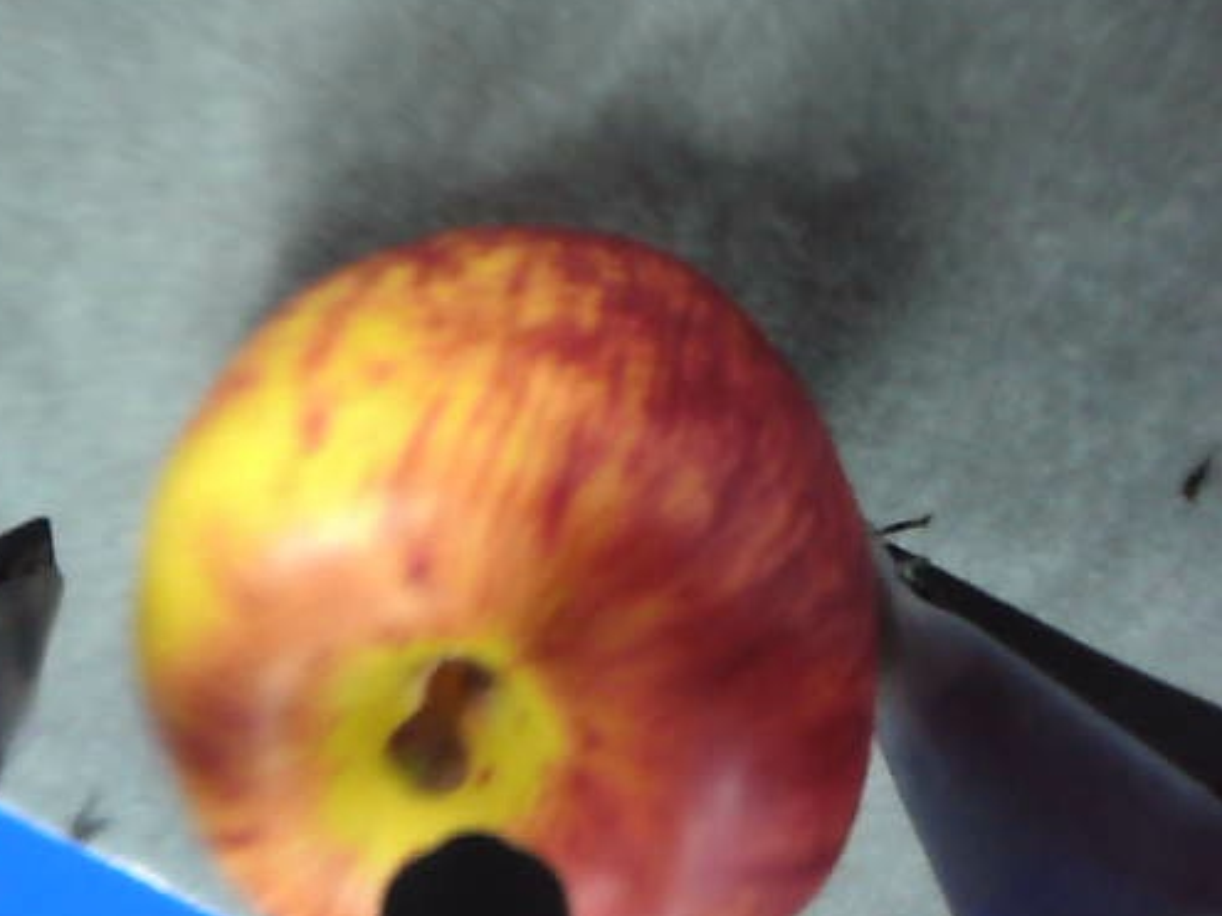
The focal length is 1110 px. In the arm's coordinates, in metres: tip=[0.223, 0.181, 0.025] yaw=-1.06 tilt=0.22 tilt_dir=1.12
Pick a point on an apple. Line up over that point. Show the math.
Apple: pixel (564, 418)
Going straight down, the gripper lands at: (455, 552)
Offset right in the image ≈ 0.013 m
Offset up in the image ≈ 0.026 m
Image right, in the arm's axes = (cos(yaw), sin(yaw)) = (cos(-1.06), sin(-1.06)) = (0.489, -0.872)
Image up, in the arm's axes = (-sin(yaw), cos(yaw)) = (0.872, 0.489)
Move = offset right · image right + offset up · image up = 0.013 · (0.489, -0.872) + 0.026 · (0.872, 0.489) = (0.029, 0.001) m
New position = tip + move = (0.223, 0.181) + (0.029, 0.001) = (0.252, 0.182) m
Length of the move = √(0.029² + 0.001²) = 0.029 m
Lined up already (within 0.02 m)? 0.029 ≥ 0.02, so no
